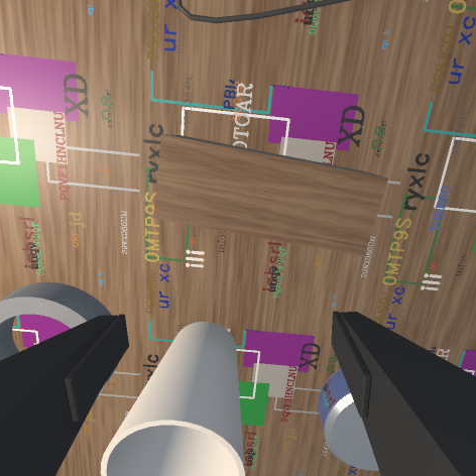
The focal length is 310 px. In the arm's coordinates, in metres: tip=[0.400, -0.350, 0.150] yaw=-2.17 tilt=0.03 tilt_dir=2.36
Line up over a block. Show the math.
Block: at (266, 195)
Spot straight below the gripper: (243, 231)
Gap right in the image ~ 0.016 m
Gap up in the image ~ 0.034 m
Image right, in the arm's axes = (cos(yaw), sin(yaw)) = (cos(-2.17), sin(-2.17)) = (-0.564, -0.826)
Image up, in the arm's axes = (-sin(yaw), cos(yaw)) = (0.826, -0.564)
Move = gap right * image right + gap up * image up = 0.016 * (-0.564, -0.826) + 0.034 * (0.826, -0.564) = (0.019, -0.032) m
Target = tip + move = (0.400, -0.350) + (0.019, -0.032) = (0.419, -0.382) m
Distance to move = sqrt(0.019**2 + (-0.032)**2) = 0.037 m
Lined up before moving (within 0.02 m)? 0.037 >= 0.02, so no
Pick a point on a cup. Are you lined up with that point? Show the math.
Cup: at (188, 400)
Spot straight below the gripper: (243, 231)
Gap right in the image ~ -0.027 m
Gap up in the image ~ -0.067 m
Image right, in the arm's axes = (cos(yaw), sin(yaw)) = (cos(-2.17), sin(-2.17)) = (-0.564, -0.826)
Image up, in the arm's axes = (-sin(yaw), cos(yaw)) = (0.826, -0.564)
Move = gap right * image right + gap up * image up = -0.027 * (-0.564, -0.826) + (-0.067) * (0.826, -0.564) = (-0.040, 0.060) m
Target = tip + move = (0.400, -0.350) + (-0.040, 0.060) = (0.360, -0.290) m
Distance to move = sqrt((-0.040)**2 + 0.060**2) = 0.072 m
Lined up (within 0.02 m)? 0.072 >= 0.02, so no
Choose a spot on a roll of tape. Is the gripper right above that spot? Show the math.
Roll of tape: at (25, 301)
Spot straight below the gripper: (243, 231)
Gap right in the image ~ -0.153 m
Gap up in the image ~ -0.043 m
Image right, in the arm's axes = (cos(yaw), sin(yaw)) = (cos(-2.17), sin(-2.17)) = (-0.564, -0.826)
Image up, in the arm's axes = (-sin(yaw), cos(yaw)) = (0.826, -0.564)
Move = gap right * image right + gap up * image up = -0.153 * (-0.564, -0.826) + (-0.043) * (0.826, -0.564) = (0.051, 0.151) m
Target = tip + move = (0.400, -0.350) + (0.051, 0.151) = (0.451, -0.199) m
Distance to move = sqrt(0.051**2 + 0.151**2) = 0.159 m
Lined up (within 0.02 m)? 0.159 >= 0.02, so no
